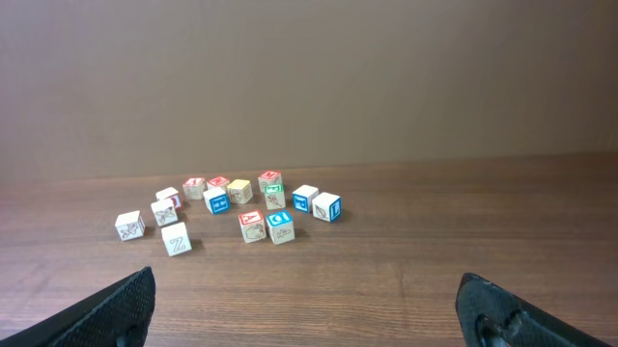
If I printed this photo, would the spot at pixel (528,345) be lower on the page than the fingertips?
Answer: yes
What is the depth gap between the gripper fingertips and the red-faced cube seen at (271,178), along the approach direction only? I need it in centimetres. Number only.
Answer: 41.4
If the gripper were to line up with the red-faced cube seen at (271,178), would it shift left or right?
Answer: left
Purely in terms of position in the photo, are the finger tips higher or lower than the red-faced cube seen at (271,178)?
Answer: lower
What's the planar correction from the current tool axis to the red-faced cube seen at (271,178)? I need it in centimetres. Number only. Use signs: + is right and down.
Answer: [-6.2, 16.2]
